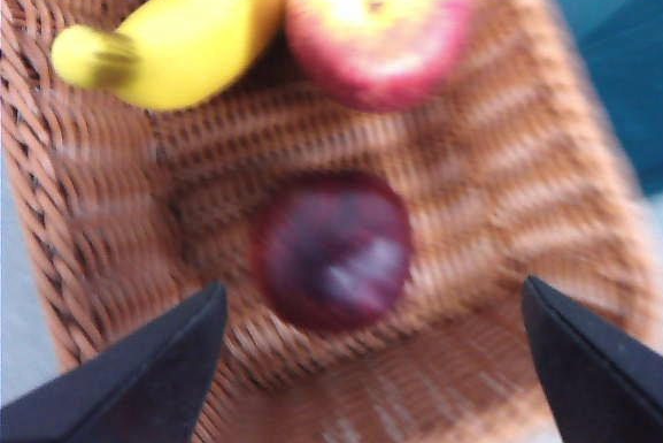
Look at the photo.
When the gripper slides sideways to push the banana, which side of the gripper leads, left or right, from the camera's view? Left
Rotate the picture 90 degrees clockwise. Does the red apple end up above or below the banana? Below
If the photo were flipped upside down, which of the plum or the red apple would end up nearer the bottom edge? The red apple
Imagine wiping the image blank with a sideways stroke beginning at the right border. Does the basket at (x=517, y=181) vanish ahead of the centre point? Yes
